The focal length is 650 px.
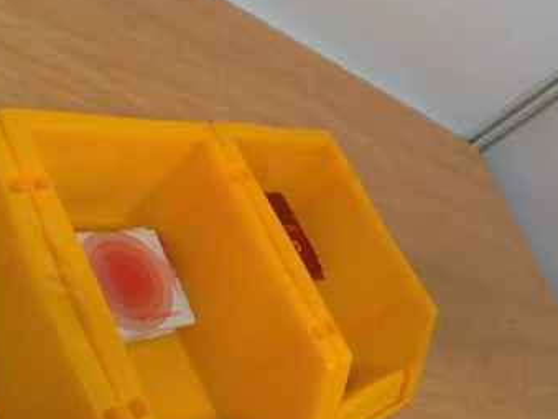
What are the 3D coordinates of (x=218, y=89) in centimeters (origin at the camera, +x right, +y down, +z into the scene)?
(-4.9, -9.7, 52.1)

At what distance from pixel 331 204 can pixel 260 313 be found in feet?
0.431

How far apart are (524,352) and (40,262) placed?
1.848ft

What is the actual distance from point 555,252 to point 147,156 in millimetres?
706

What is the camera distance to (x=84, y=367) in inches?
8.14

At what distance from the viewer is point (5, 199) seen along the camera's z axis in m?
0.222

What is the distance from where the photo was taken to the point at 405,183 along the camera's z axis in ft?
2.243

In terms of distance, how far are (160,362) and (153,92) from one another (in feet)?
0.683

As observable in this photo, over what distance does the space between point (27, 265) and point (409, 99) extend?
729 millimetres

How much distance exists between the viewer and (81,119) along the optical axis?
270 mm

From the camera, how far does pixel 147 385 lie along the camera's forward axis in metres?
0.313

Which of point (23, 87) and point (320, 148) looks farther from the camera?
point (320, 148)

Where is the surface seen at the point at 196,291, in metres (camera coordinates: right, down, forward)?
(-0.043, 0.043, 0.336)

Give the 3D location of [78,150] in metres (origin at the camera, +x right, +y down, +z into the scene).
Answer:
(-0.085, -0.025, 0.273)

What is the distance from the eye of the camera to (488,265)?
0.717 metres

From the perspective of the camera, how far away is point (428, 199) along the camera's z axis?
705mm

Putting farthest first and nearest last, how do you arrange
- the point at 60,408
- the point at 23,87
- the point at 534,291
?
the point at 534,291 > the point at 23,87 > the point at 60,408

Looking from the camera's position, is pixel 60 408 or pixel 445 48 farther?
pixel 445 48

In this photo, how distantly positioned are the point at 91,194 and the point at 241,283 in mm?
83

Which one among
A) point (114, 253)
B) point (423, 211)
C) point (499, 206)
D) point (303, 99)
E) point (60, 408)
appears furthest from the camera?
point (499, 206)

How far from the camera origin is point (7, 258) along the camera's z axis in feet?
0.729

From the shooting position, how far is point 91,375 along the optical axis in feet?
0.678
